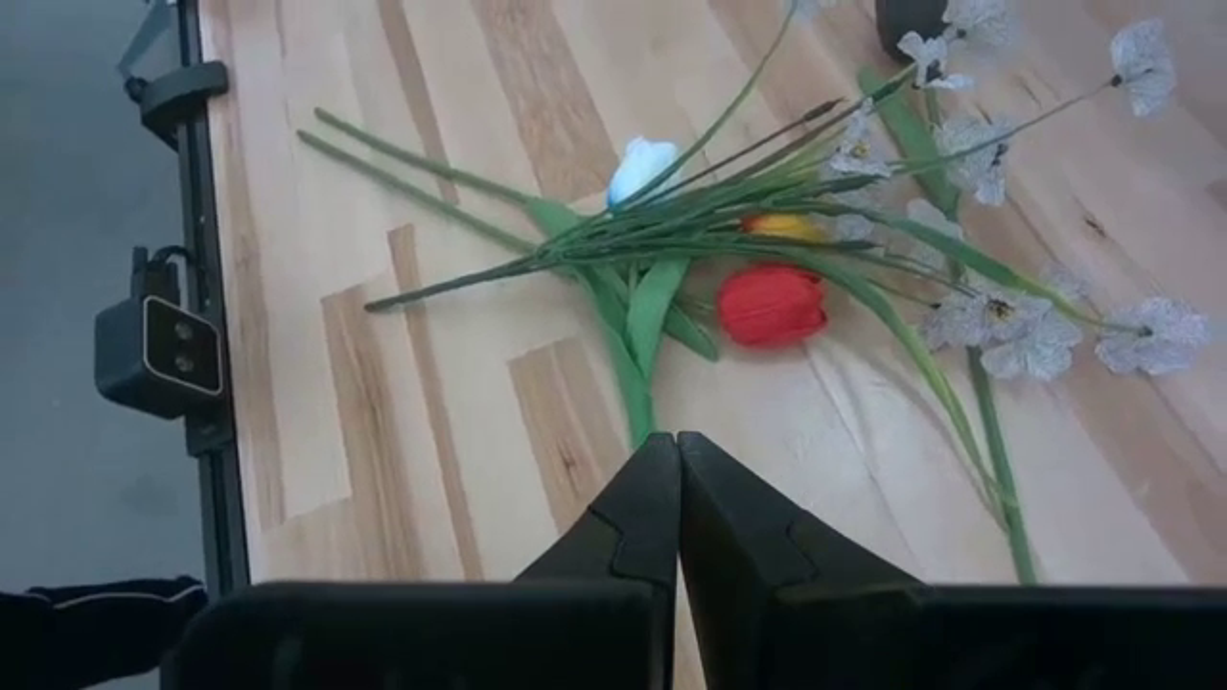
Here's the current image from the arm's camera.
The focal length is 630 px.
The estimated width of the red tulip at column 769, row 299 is 4.4 cm.
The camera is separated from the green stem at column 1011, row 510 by 24.8 cm.
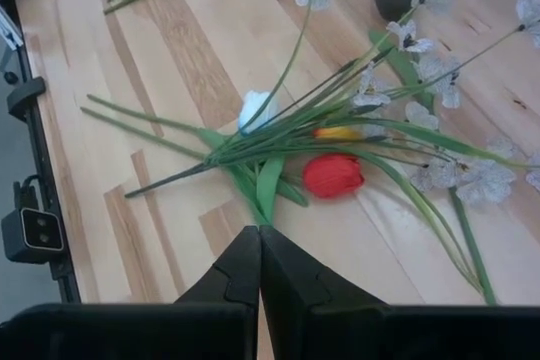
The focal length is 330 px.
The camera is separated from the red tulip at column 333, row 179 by 25.5 cm.
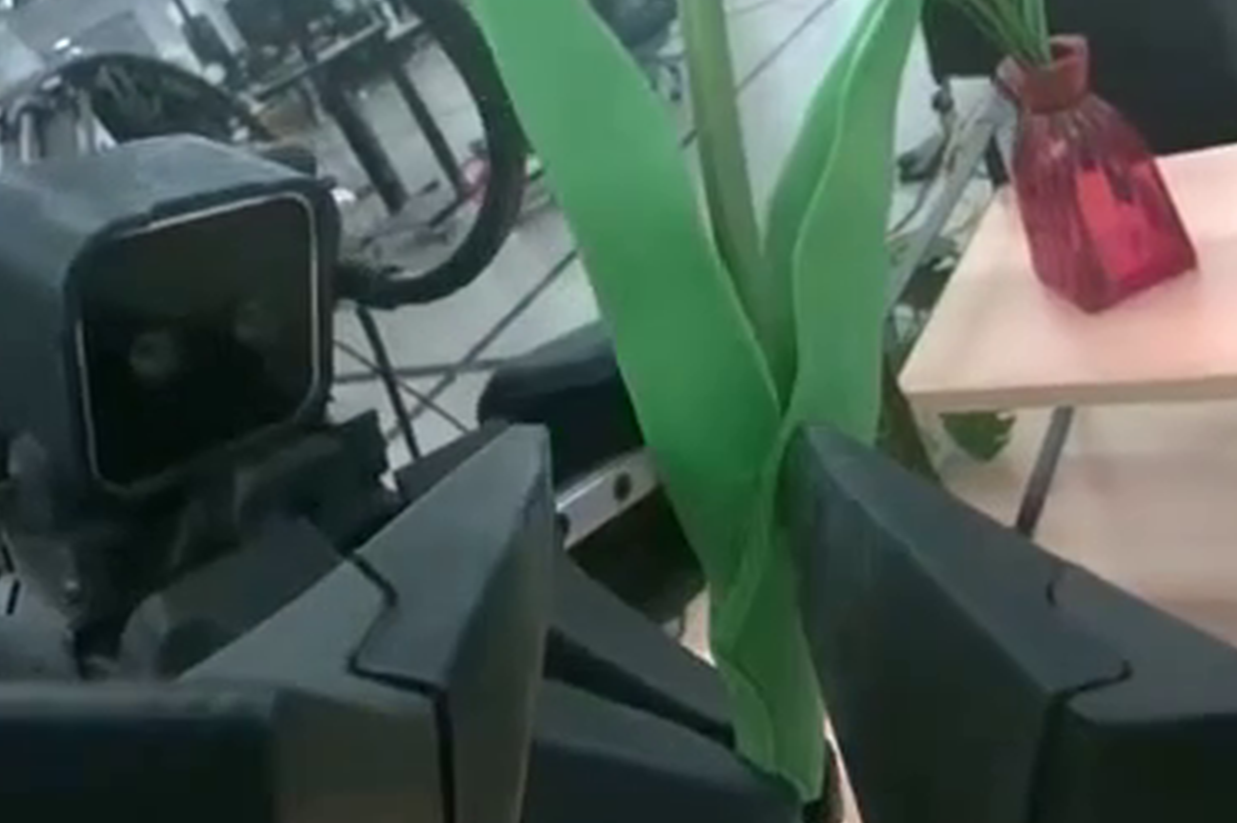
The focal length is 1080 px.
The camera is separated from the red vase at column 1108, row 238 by 46.3 cm.
